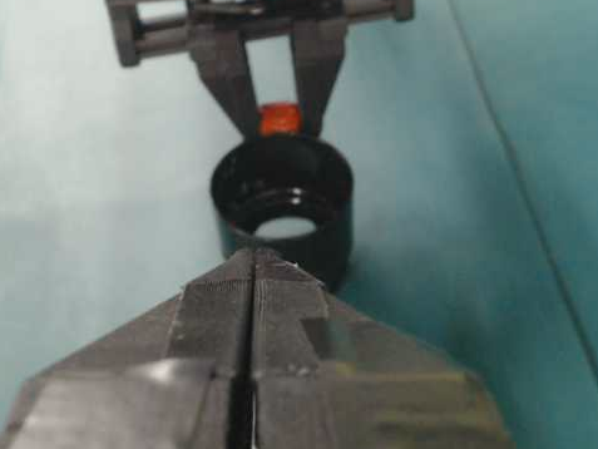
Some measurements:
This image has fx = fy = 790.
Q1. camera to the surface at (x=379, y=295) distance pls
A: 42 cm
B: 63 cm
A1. A

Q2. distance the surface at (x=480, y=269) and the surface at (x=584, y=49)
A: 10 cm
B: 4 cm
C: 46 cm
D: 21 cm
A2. D

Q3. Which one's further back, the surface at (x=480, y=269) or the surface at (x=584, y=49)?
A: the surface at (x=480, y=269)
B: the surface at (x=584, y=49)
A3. B

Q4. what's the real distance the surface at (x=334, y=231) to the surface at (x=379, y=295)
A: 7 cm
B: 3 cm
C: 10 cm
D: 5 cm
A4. A

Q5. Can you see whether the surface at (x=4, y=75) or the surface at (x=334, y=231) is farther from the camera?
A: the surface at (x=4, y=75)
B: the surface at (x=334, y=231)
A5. A

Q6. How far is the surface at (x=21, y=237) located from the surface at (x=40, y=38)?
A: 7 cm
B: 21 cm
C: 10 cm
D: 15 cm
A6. B

